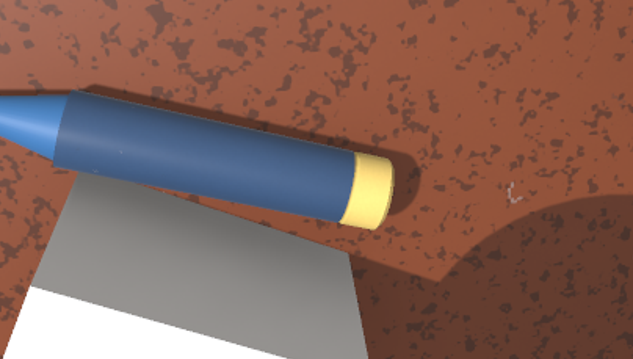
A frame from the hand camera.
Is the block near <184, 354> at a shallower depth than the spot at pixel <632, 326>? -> Yes
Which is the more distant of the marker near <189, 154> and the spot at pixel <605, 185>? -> The spot at pixel <605, 185>
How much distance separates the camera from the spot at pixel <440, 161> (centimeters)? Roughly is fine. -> 21 cm
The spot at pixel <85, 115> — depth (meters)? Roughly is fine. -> 0.18 m
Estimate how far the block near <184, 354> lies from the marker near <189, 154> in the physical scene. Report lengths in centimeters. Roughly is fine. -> 4 cm
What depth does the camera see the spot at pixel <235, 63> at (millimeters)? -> 193 mm
